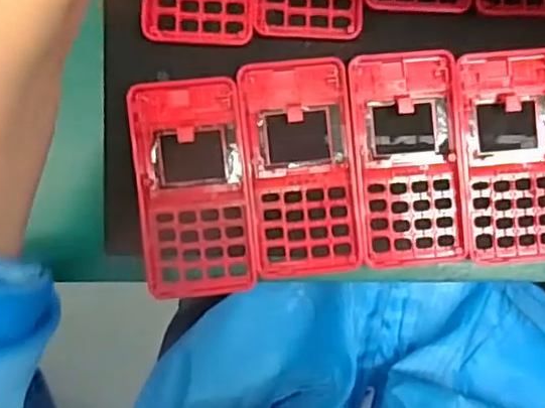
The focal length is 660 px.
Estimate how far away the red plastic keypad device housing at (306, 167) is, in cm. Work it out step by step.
Opposite edges: (289, 61), (313, 275)
Physical span ≈ 12.4 cm
Apparent span = √((313 - 289)² + (275 - 61)²) = 215 px
Distance from the camera = focal length × physical span / apparent span = 660 × 12.4 / 215 = 38.1 cm
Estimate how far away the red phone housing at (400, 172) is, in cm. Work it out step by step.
Opposite edges: (400, 52), (414, 265)
Physical span ≈ 12.3 cm
Apparent span = √((414 - 400)² + (265 - 52)²) = 213 px
Distance from the camera = focal length × physical span / apparent span = 660 × 12.3 / 213 = 38.1 cm
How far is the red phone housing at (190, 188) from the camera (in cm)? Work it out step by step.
Opposite edges: (178, 80), (202, 296)
Physical span ≈ 12.5 cm
Apparent span = √((202 - 178)² + (296 - 80)²) = 217 px
Distance from the camera = focal length × physical span / apparent span = 660 × 12.5 / 217 = 38.0 cm
